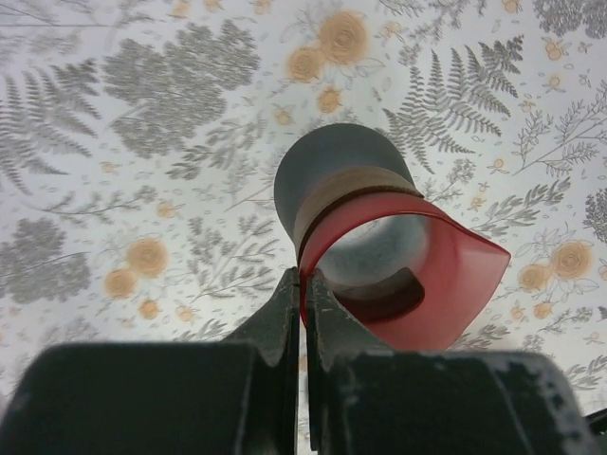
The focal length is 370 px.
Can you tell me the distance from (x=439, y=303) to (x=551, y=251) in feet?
0.900

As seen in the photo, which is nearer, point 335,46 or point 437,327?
point 437,327

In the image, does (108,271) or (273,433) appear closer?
(273,433)

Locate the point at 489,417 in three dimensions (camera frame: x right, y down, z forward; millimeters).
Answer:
(15, 15, 30)

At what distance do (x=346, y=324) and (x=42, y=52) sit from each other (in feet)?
1.297

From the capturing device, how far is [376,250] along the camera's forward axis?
0.637 ft

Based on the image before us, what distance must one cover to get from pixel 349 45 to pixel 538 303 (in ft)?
1.053

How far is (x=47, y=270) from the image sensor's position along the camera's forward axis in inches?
14.62

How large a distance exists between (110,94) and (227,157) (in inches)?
4.77

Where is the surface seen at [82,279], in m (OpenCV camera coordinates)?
(-0.229, 0.051, 0.373)

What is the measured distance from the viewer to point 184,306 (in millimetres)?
380

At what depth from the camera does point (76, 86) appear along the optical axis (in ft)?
1.114

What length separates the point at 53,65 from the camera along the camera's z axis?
336 mm

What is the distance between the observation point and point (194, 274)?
0.374 m

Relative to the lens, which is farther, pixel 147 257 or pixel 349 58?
pixel 147 257

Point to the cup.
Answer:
[379,237]

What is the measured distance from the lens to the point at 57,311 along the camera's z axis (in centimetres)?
38.0

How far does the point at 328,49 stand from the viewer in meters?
0.336
